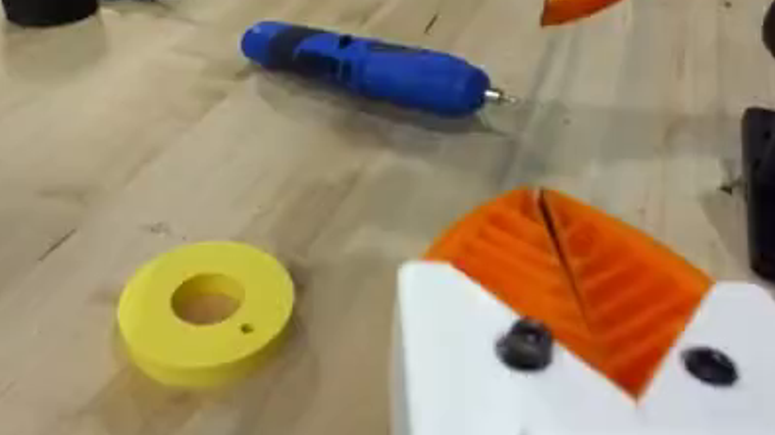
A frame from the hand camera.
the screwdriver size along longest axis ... 21.9 centimeters.
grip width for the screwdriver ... 4.7 centimeters.
